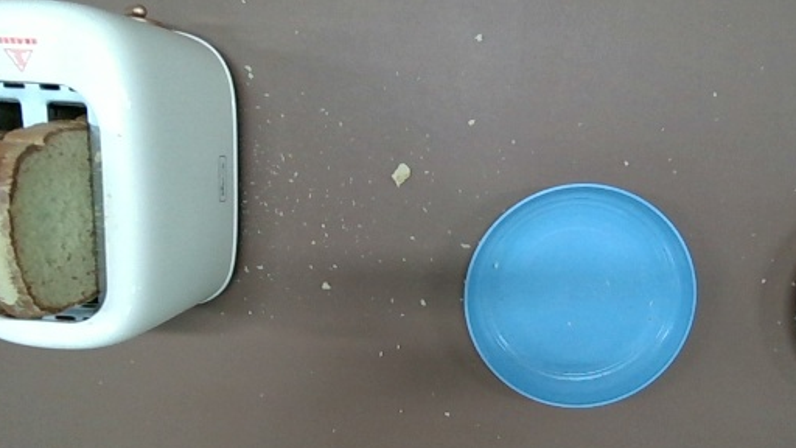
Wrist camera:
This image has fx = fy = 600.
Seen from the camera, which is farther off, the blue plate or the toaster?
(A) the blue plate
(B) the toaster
(A)
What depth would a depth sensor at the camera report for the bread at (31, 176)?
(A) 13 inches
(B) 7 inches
(A)
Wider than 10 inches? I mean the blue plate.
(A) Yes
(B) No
(B)
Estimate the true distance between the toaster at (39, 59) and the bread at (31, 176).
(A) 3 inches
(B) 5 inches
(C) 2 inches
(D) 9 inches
(A)
